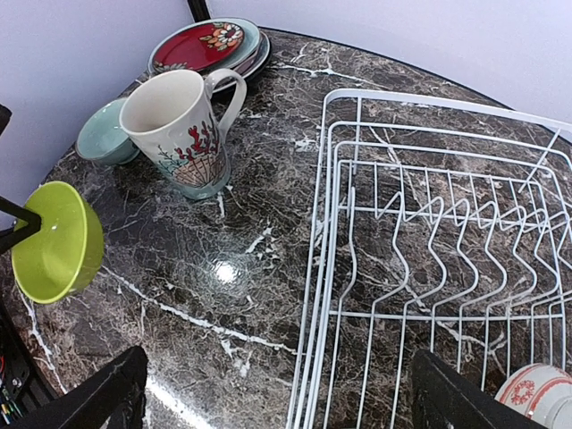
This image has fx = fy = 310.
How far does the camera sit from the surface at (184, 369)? 0.281m
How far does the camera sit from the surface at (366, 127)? 0.392m
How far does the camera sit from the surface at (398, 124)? 0.388m
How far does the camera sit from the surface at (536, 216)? 0.297m
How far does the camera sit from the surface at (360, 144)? 0.366m
